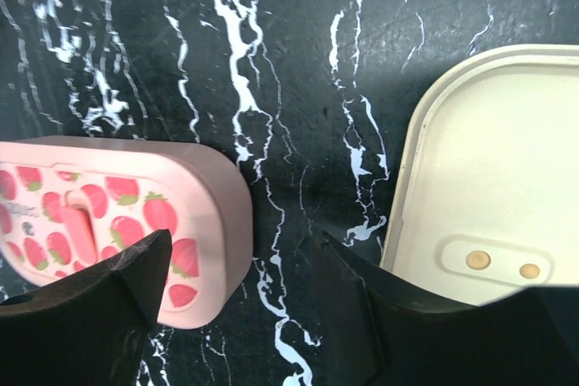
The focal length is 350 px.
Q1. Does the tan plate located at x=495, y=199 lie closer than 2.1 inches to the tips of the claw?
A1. no

